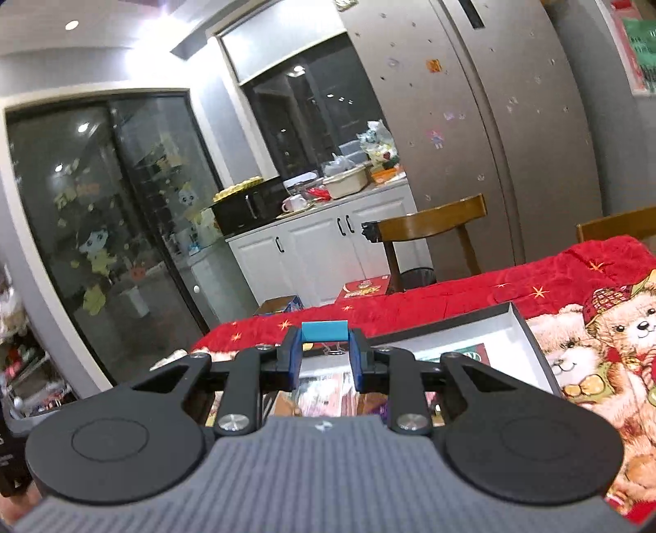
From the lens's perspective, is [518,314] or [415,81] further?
[415,81]

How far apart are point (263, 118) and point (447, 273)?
176.2cm

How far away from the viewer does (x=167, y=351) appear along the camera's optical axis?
5.416 feet

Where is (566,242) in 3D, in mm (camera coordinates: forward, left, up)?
(1056, -1084, 83)

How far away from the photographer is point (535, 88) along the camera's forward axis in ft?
2.853

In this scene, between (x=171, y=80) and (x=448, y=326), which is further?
(x=171, y=80)

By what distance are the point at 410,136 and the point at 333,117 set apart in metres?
1.009

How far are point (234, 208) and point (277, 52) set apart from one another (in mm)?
1215

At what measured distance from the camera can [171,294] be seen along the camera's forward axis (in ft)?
5.810

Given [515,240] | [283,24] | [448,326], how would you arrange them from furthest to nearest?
[283,24] → [515,240] → [448,326]

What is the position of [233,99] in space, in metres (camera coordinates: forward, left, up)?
(2.062, 0.700, 1.244)

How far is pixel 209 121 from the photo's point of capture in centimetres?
220.3

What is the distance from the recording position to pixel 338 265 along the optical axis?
1.906m

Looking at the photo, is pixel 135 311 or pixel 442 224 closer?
pixel 442 224

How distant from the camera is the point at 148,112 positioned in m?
1.749

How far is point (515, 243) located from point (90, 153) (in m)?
2.296

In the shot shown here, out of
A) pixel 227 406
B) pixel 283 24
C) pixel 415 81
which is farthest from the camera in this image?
pixel 283 24

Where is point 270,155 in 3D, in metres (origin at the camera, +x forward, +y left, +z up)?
(2.261, 0.420, 0.817)

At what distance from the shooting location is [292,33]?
5.753 ft

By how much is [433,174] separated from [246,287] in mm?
1739

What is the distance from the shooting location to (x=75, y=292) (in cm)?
116.6

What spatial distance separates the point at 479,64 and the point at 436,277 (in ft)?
3.198

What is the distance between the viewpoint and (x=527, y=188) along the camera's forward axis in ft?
3.449
